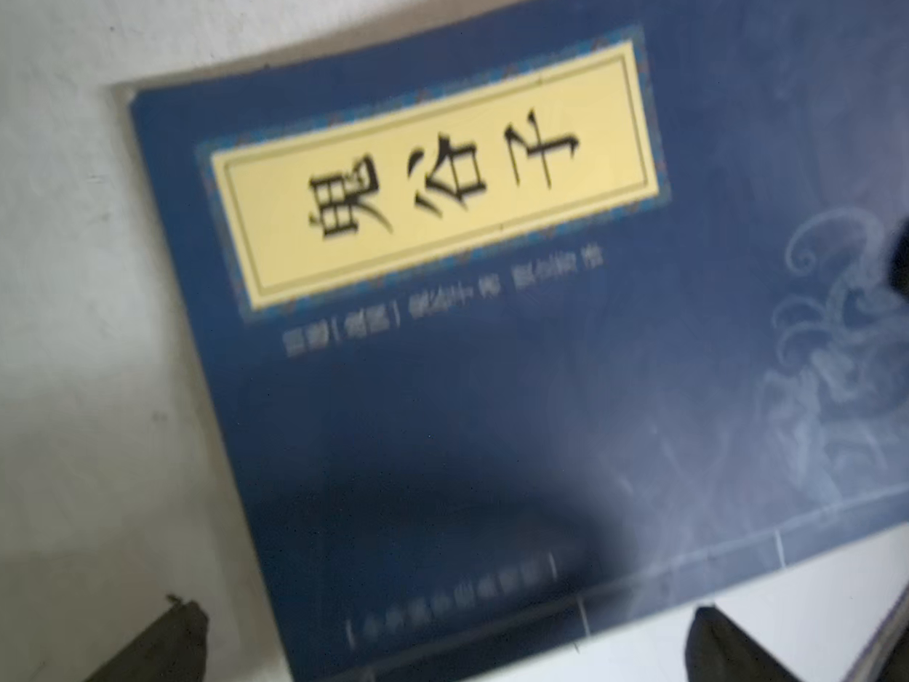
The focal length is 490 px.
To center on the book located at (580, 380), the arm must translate right.
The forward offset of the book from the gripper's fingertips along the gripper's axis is 3.2 centimeters.
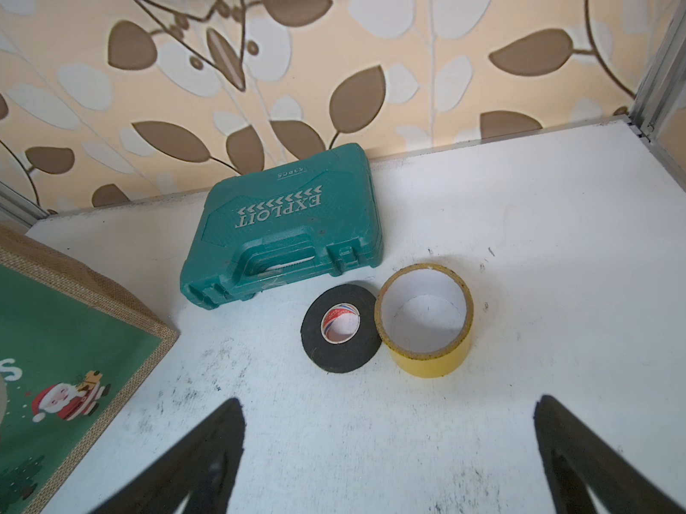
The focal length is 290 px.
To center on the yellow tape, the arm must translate right.
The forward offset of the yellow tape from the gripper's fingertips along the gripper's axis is 12.1 centimeters.
